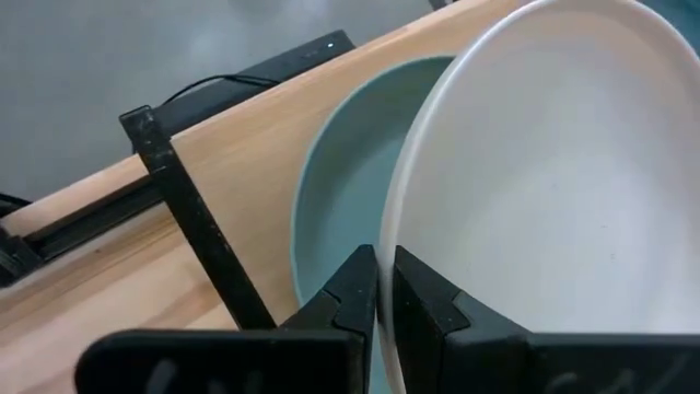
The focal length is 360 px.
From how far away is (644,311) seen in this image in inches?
6.26

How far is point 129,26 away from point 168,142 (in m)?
1.314

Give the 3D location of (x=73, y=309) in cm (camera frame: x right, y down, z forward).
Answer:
(-20.1, 7.9, 25.2)

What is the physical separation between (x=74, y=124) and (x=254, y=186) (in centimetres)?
120.1

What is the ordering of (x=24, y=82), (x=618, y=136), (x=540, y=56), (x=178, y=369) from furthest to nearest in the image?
(x=24, y=82) > (x=618, y=136) > (x=540, y=56) > (x=178, y=369)

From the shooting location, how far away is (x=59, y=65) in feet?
3.474

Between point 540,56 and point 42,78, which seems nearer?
point 540,56

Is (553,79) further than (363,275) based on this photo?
Yes

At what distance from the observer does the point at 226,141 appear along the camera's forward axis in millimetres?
156

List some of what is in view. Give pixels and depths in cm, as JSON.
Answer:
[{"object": "light teal plate", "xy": [340, 187], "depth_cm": 16.6}]

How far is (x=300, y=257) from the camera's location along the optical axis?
0.500ft

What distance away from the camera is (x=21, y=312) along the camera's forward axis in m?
0.244

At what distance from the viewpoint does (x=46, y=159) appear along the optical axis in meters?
1.007

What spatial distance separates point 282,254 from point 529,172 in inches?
4.20

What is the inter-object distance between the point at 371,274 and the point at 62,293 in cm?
27.7

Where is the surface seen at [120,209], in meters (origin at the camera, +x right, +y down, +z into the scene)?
(-0.176, 0.007, 0.267)

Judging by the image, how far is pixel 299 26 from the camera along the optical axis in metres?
1.261

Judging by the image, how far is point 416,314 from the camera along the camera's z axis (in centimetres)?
7.2
